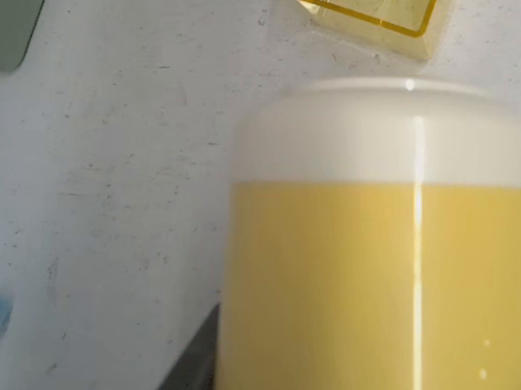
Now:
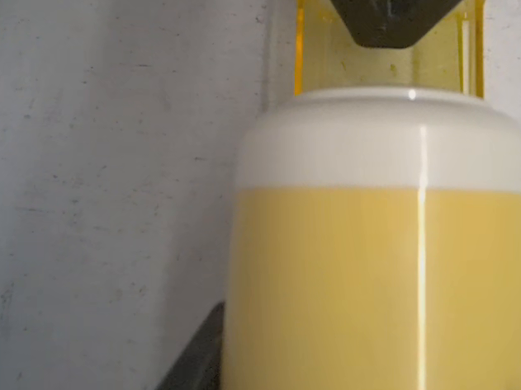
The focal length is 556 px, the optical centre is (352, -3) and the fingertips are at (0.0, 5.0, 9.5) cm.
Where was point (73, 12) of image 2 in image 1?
[103, 26]
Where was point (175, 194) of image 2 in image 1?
[192, 175]
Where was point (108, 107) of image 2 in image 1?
[134, 104]
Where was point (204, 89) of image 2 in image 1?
[215, 84]
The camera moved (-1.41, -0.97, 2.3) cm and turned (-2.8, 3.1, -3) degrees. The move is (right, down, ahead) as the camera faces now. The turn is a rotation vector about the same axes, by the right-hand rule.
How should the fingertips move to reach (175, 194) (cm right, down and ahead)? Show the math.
Match in image 1: (192, 175)
Lens distortion: small
With the camera's turn undone = (192, 175) rotated by (2.8, -3.1, 3) degrees = (153, 139)
Parallax in y = 139 − 194 = -55 px
Pixels from centre = 139 − (-3) = 142 px
Depth = (focal length × move down − pixels from centre × move ahead) / parallax = (556 × (-0.97) − 142 × 2.3) / (-55) = (-539.32 − 326.6) / (-55) = -865.92 / (-55) = 15.7 cm
Right of the camera ≈ -5.1 cm
Down from the camera ≈ 5.2 cm
From the fingertips = (right, down, depth) − fingertips = (-5.1, 5.2, 15.7) − (0.0, 5.0, 9.5) = (-5.1, 0.2, 6.2) cm
Is that point where the fingertips would close? no
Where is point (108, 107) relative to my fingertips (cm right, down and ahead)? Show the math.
Match in image 1: (134, 104)
Lens distortion: small
With the camera's turn undone = (134, 104) rotated by (2.8, -3.1, 3) degrees = (96, 66)
Parallax in y = 66 − 107 = -41 px
Pixels from centre = 66 − (-3) = 69 px
Depth = (focal length × move down − pixels from centre × move ahead) / parallax = (556 × (-0.97) − 69 × 2.3) / (-41) = (-539.32 − 158.7) / (-41) = -698.02 / (-41) = 17.0 cm
Right of the camera ≈ -7.5 cm
Down from the camera ≈ 3.2 cm
From the fingertips = (right, down, depth) − fingertips = (-7.5, 3.2, 17.0) − (0.0, 5.0, 9.5) = (-7.5, -1.8, 7.5) cm
Is that point where the fingertips would close? no
